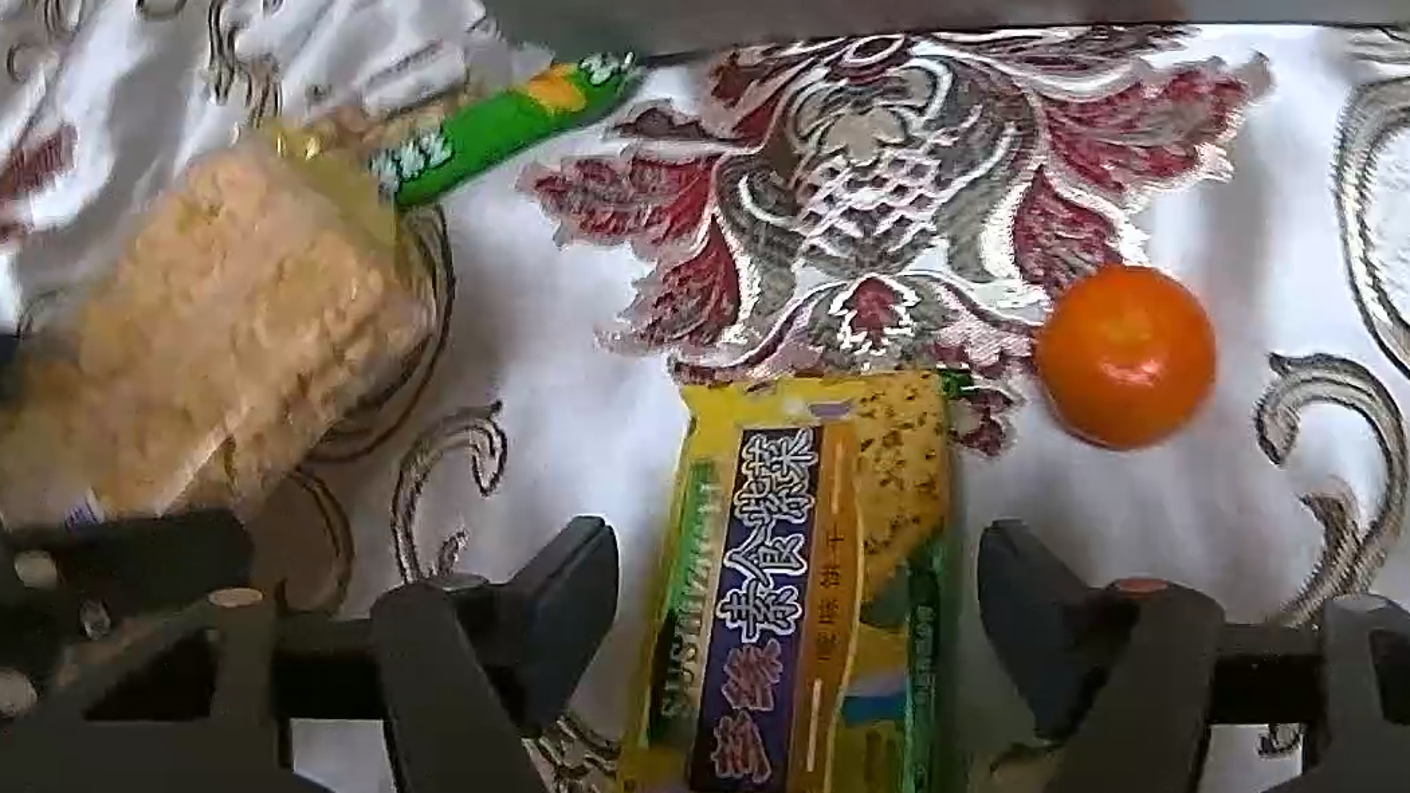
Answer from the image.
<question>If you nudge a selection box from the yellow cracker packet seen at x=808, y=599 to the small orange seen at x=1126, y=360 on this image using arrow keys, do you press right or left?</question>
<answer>Right</answer>
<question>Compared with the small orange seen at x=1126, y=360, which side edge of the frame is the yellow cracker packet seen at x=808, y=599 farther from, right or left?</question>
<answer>Right</answer>
